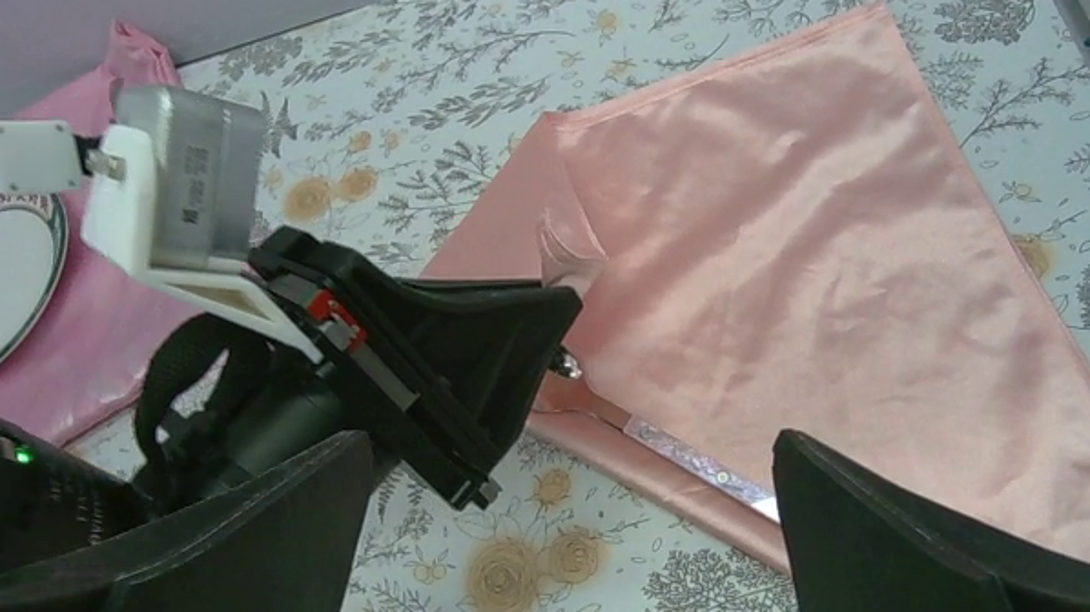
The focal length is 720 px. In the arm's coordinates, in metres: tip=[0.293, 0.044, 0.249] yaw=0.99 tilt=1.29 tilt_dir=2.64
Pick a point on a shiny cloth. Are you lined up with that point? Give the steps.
Shiny cloth: at (813, 272)
Going straight down, the gripper lands at: (703, 575)
Error right in the picture ≈ 0.073 m
Error up in the picture ≈ 0.160 m
Picture right, in the arm's axes = (cos(yaw), sin(yaw)) = (cos(0.99), sin(0.99)) = (0.549, 0.836)
Picture up, in the arm's axes = (-sin(yaw), cos(yaw)) = (-0.836, 0.549)
Move = error right × picture right + error up × picture up = 0.073 × (0.549, 0.836) + 0.160 × (-0.836, 0.549) = (-0.094, 0.149) m
Target = tip + move = (0.293, 0.044) + (-0.094, 0.149) = (0.199, 0.193) m
Length of the move = √((-0.094)² + 0.149²) = 0.176 m
Lined up (within 0.02 m)? 0.176 ≥ 0.02, so no
